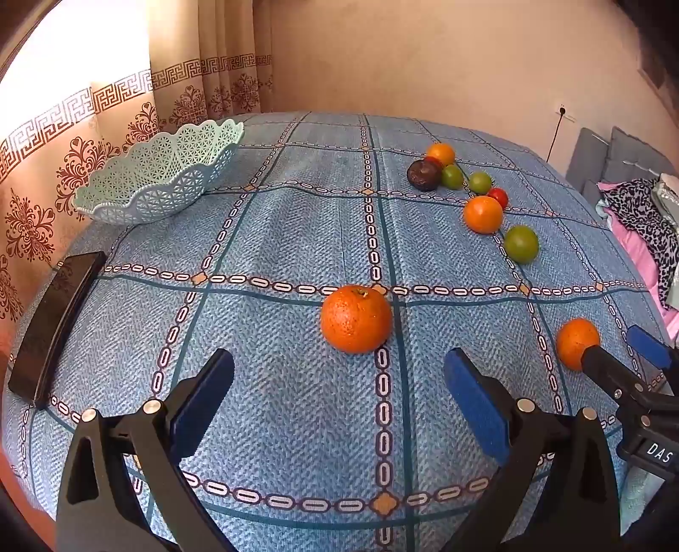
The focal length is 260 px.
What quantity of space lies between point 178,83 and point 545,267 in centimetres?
76.0

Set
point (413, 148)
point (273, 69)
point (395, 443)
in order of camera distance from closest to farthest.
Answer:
point (395, 443), point (413, 148), point (273, 69)

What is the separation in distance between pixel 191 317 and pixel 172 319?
1.5cm

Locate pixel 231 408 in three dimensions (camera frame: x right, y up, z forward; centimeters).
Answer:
(-5.4, -6.7, 11.5)

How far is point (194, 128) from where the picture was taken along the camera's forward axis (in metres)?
0.28

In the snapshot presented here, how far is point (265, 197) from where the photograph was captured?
0.24 m

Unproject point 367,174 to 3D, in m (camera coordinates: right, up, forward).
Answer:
(0.036, 0.121, 0.286)

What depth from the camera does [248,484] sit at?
89mm

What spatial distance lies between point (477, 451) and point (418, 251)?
5.91 inches

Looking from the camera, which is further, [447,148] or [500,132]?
[500,132]

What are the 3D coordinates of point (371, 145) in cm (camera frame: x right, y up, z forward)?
(5.2, 19.7, 35.0)

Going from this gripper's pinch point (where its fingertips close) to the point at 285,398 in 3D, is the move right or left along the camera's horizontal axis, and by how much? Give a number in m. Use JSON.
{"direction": "left", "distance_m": 0.026}

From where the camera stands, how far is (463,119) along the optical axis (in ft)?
3.21

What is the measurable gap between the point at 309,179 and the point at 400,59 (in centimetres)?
105.4

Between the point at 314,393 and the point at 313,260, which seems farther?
the point at 313,260

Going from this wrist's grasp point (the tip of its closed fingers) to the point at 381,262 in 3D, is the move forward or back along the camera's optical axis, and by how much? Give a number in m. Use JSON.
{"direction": "forward", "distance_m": 0.058}

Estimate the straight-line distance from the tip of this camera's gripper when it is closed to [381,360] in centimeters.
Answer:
2.8

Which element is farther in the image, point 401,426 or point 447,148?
point 447,148

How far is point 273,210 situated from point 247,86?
2.492ft

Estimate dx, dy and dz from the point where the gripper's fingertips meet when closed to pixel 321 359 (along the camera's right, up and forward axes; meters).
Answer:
(-0.008, -0.010, 0.009)

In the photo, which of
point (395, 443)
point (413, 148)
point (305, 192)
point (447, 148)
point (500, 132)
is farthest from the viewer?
point (500, 132)

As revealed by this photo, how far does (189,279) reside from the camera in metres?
0.17

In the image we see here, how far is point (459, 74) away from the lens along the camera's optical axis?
0.82 metres

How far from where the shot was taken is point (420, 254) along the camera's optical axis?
19.7 centimetres

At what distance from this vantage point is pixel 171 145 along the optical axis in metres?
0.28

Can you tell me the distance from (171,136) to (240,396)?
14.04 inches

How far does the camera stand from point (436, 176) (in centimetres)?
25.8
